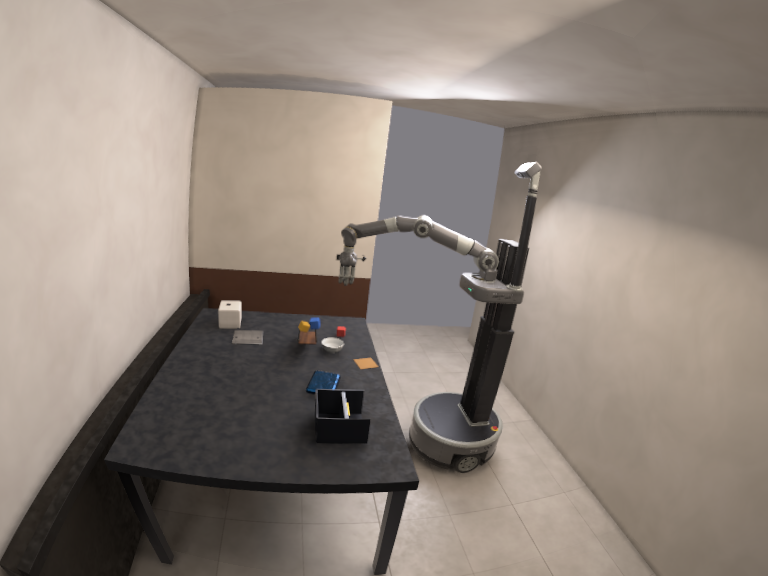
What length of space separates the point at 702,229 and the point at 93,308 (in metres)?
2.883

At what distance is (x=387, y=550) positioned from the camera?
1288 mm

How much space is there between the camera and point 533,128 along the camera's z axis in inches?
113.77

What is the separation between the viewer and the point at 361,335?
221.3 centimetres

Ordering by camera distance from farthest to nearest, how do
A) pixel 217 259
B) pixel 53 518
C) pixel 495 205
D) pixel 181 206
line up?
pixel 495 205, pixel 217 259, pixel 181 206, pixel 53 518

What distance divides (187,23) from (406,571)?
2.764 metres

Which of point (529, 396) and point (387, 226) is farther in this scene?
point (529, 396)

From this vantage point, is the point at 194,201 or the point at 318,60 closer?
the point at 318,60

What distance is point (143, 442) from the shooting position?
1.052 m

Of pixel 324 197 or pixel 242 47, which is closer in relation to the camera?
pixel 242 47

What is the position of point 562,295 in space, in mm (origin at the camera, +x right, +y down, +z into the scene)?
(1310, 55, 2504)

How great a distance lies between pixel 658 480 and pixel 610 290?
1.183 meters

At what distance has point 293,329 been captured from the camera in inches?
85.26

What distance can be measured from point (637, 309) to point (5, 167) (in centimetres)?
286.0

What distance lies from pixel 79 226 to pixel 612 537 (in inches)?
121.77

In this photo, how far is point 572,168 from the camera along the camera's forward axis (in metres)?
2.395

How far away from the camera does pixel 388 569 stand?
1.389 m

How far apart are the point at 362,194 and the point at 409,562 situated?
2.422 m

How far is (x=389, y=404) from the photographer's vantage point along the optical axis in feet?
5.122

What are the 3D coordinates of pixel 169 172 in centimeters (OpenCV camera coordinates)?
(-138.8, -74.7, 204.0)

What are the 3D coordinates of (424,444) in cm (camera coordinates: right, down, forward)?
(24.8, 95.7, 211.8)

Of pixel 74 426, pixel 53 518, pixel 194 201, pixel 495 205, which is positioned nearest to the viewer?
pixel 53 518

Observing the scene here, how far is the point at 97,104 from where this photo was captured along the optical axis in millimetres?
1079
